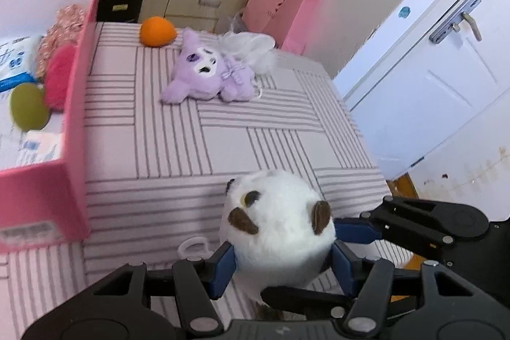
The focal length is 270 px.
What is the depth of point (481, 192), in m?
1.153
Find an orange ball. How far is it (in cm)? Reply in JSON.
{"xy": [158, 32], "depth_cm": 27.4}
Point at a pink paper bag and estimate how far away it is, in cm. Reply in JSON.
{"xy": [288, 25], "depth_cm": 68.9}
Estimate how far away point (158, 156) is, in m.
0.231
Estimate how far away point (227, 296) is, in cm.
20.2
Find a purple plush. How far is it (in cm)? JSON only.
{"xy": [202, 74], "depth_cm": 26.2}
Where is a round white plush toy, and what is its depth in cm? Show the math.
Position in the image: (276, 222)
Edges: (233, 246), (330, 212)
Span in pixels = sqrt((330 - 233)^2 + (246 - 212)^2) = 103 px
Real span: about 5.7 cm
Distance from the camera = focal length * real span / span in pixels = 270 * 5.7 / 103 = 14.9 cm
